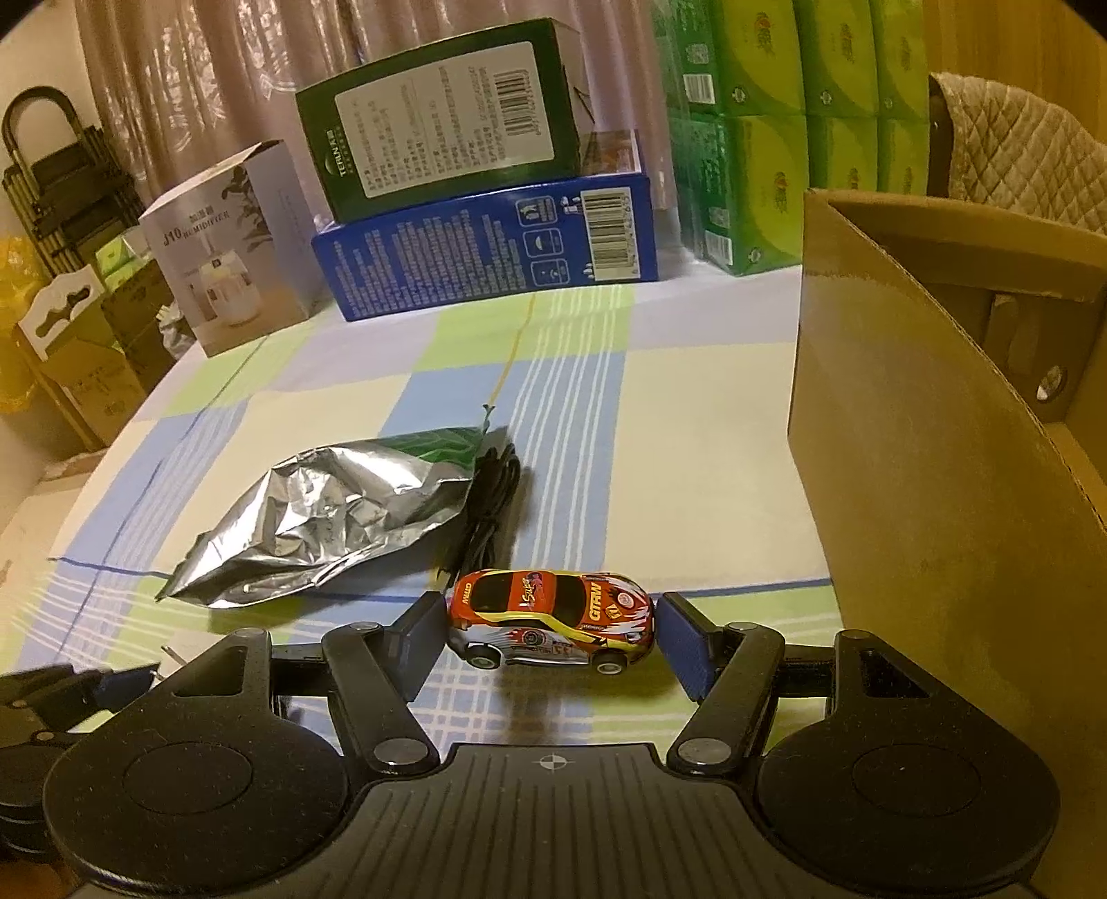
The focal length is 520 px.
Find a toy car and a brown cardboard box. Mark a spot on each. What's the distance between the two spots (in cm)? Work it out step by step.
Toy car: at (505, 616), depth ≈ 12.9 cm
Brown cardboard box: at (951, 463), depth ≈ 8.9 cm
Offset in the image plane ≈ 10.6 cm
Depth offset = 12.9 - 8.9 = 4.0 cm
Distance = sqrt(offset in the image plane^2 + depth offset^2) = sqrt(10.6^2 + 4.0^2) = 11.3 cm
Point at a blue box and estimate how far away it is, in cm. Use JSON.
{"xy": [574, 232], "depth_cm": 35.5}
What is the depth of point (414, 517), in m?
0.218
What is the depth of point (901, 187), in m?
0.335
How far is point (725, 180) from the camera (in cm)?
32.0
